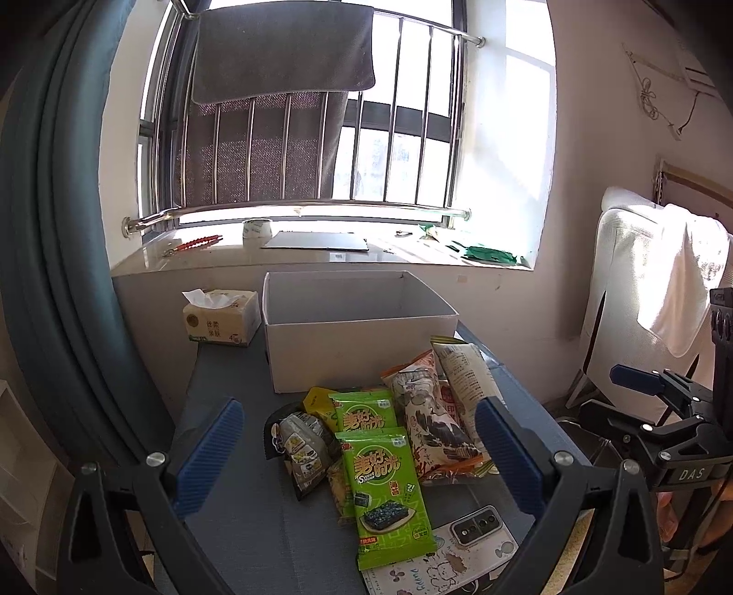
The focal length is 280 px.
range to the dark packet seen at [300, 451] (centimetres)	27.0
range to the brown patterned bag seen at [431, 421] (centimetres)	27.0
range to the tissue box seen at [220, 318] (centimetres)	46.8
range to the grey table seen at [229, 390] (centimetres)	39.7
